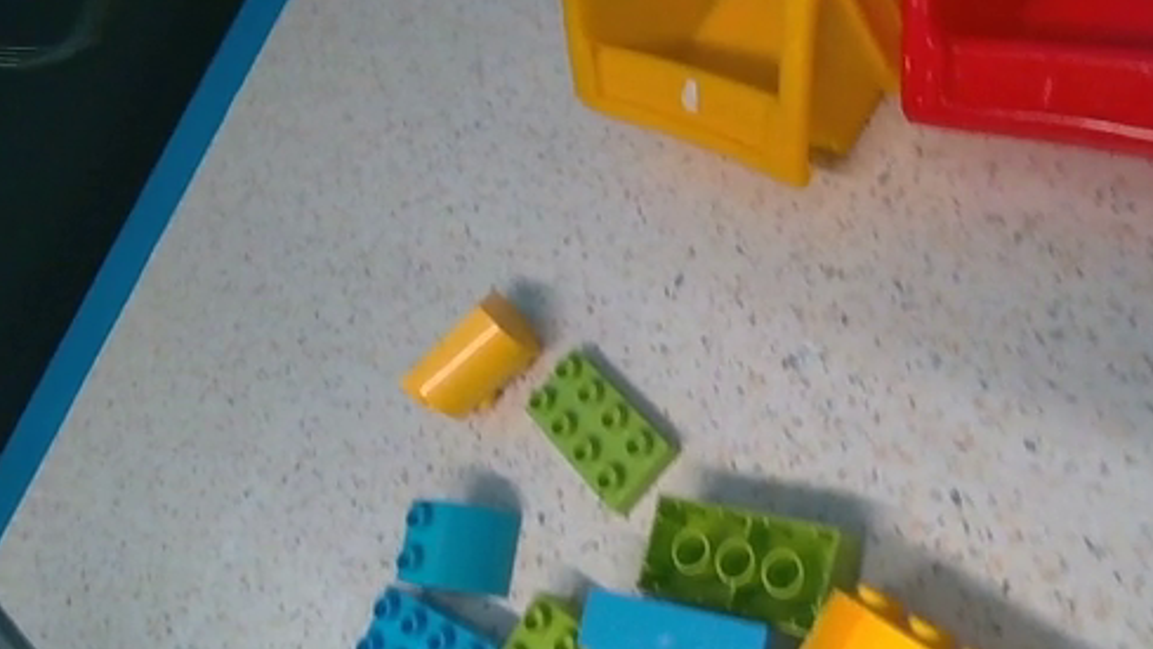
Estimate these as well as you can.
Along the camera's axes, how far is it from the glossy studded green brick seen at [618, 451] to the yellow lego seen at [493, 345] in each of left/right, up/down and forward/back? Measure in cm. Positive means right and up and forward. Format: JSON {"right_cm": -5.0, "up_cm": 3.9, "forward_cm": 2.6}
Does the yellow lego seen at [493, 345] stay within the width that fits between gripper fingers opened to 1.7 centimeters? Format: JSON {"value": false}
